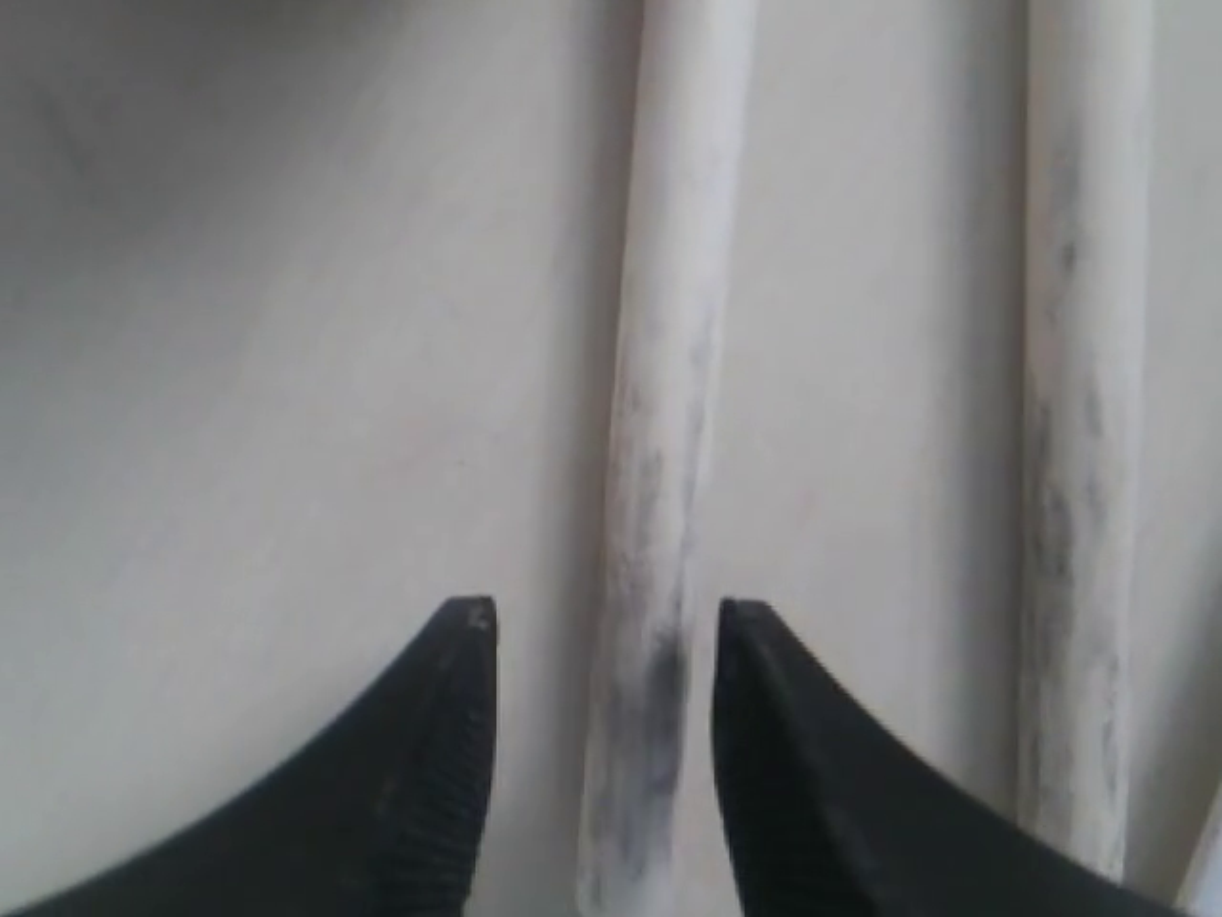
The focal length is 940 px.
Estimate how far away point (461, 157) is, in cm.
12.9
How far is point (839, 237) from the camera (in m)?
0.135
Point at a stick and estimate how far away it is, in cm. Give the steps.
Pixel: (694, 75)
Endpoints: (612, 453), (705, 461)
Span in pixels = √((705 − 612)² + (461 − 453)²) = 93 px
Actual span ≈ 1.4 cm
Depth = focal length × actual span ÷ span in pixels = 940 × 1.4 ÷ 93 = 14.2 cm
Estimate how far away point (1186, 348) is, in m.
0.142
